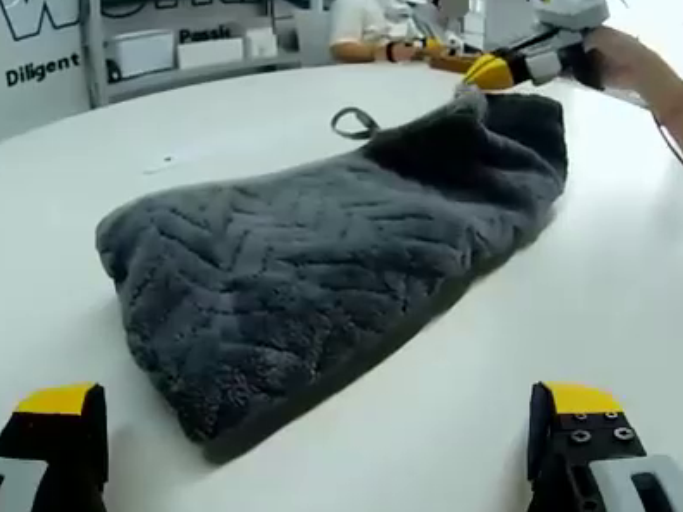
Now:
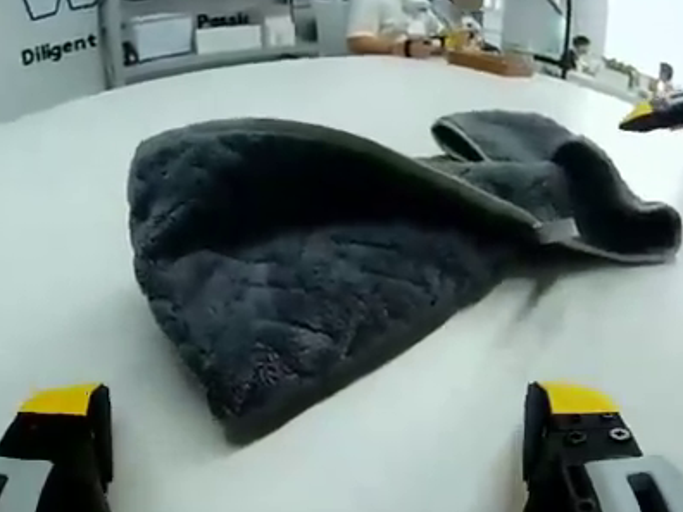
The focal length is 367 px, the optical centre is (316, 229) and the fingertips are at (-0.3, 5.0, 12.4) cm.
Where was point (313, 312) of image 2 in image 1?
[276, 332]
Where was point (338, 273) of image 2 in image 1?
[299, 291]
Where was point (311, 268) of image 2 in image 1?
[272, 288]
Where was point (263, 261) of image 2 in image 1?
[227, 290]
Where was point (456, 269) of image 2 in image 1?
[424, 271]
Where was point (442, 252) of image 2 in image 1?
[406, 257]
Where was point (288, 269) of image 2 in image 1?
[250, 293]
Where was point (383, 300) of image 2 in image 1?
[347, 312]
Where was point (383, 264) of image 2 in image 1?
[344, 278]
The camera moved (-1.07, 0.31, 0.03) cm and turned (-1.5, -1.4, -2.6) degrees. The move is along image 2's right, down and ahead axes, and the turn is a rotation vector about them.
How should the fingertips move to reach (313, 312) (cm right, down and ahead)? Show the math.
Match in image 1: (276, 332)
Lens distortion: small
Without the rotation = (276, 332) rotated by (1.5, 1.4, 2.6) degrees = (281, 320)
Disparity in x = 281 - 313 = -32 px
Pixels from centre = 281 - 316 = -35 px
Depth = (focal length * move right - pixels from centre * move ahead) / disparity = (367 * (-1.07) - (-35) * 0.03) / (-32) = (-392.69 - (-1.05)) / (-32) = -391.64 / (-32) = 12.2 cm
Right of the camera = (x - centre x) * depth / focal length = (313 - 316) * 12.2 / 367 = -0.1 cm
Down from the camera = (y - centre y) * depth / focal length = (312 - 229) * 12.2 / 367 = 2.8 cm
From the fingertips = (right, down, depth) - fingertips = (-0.1, 2.8, 12.2) - (-0.3, 5.0, 12.4) = (0.2, -2.2, -0.2) cm
Between the fingers? no
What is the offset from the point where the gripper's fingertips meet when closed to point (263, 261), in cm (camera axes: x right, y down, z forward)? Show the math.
Match in image 1: (227, 290)
Lens distortion: too large to triangulate
Estimated depth ≈ 14.4 cm
Right of the camera = (x - centre x) * depth / focal length = (263 - 316) * 14.4 / 367 = -2.1 cm
Down from the camera = (y - centre y) * depth / focal length = (261 - 229) * 14.4 / 367 = 1.3 cm
From the fingertips = (right, down, depth) - fingertips = (-2.1, 1.3, 14.4) - (-0.3, 5.0, 12.4) = (-1.8, -3.7, 2.0) cm
Between the fingers? no
